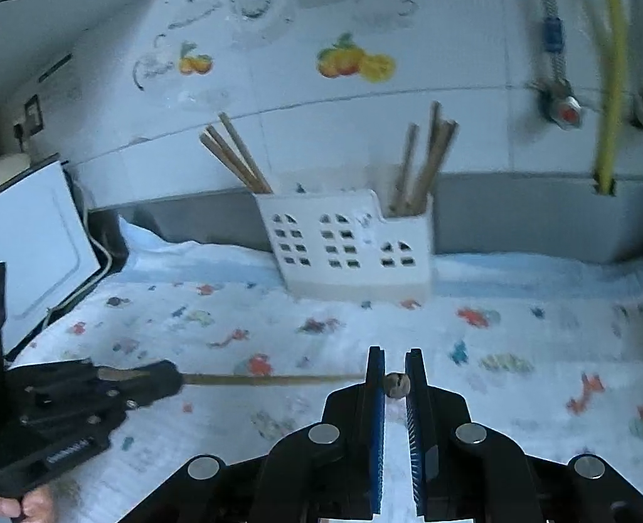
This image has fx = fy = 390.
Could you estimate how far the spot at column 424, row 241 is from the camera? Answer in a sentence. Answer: From where the picture was taken, the spot at column 424, row 241 is about 39.7cm away.
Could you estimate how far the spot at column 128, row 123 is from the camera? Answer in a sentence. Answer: From where the picture was taken, the spot at column 128, row 123 is about 60.0cm away.
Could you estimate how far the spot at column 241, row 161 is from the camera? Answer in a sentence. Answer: From where the picture was taken, the spot at column 241, row 161 is about 40.6cm away.
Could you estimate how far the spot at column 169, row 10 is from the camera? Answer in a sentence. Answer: From where the picture was taken, the spot at column 169, row 10 is about 46.7cm away.
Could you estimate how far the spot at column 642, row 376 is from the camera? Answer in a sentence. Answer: From where the picture was taken, the spot at column 642, row 376 is about 24.4cm away.
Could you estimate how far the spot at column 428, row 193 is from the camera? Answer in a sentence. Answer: From where the picture was taken, the spot at column 428, row 193 is about 35.0cm away.
